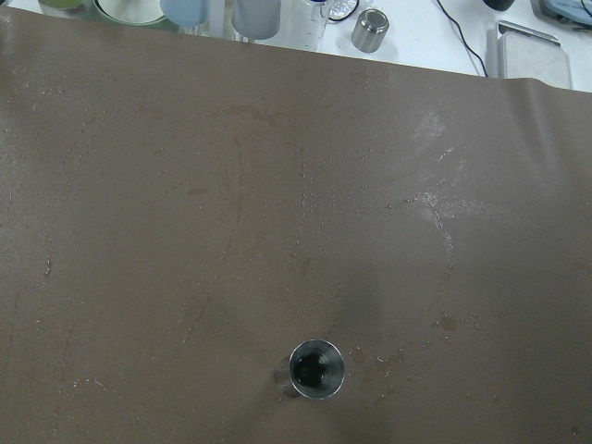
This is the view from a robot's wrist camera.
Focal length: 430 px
How far from the camera would you say the point at (277, 232) is, in centimeters? Just the number. Answer: 51.3
Assess if the point at (19, 319) is at a larger distance from the camera than the point at (487, 376). Answer: no
Could you work out the distance between the point at (19, 319) and the point at (42, 212), in centimeters? Just the number. Answer: 11.6
How far does the point at (116, 200) lie from the point of view of this shot, in centimeters? Just the number. Answer: 49.0
How far away from the viewer does the point at (150, 208) sit, in centimeters? Just the number. Answer: 49.5
I need to know: is the point at (285, 134) nearer the camera than the point at (42, 212) is? Answer: no
